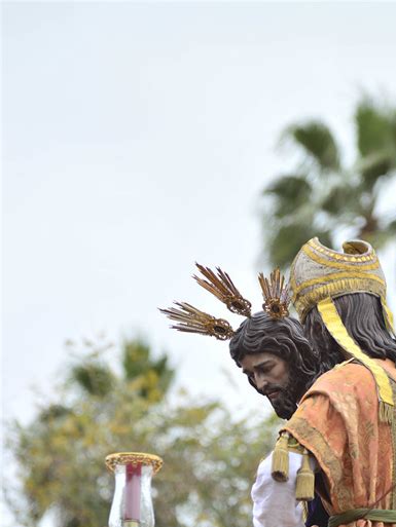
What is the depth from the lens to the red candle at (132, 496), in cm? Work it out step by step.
Opposite edges: (135, 464), (131, 521)
Real span across the view ≈ 23.1 cm
Span in pixels = sqrt((135 - 131)^2 + (521 - 464)^2) = 57 px
Focal length ≈ 3140 px
Distance from the camera = focal length * real span / span in pixels = 3140 * 23.1 / 57 = 1272.5 cm
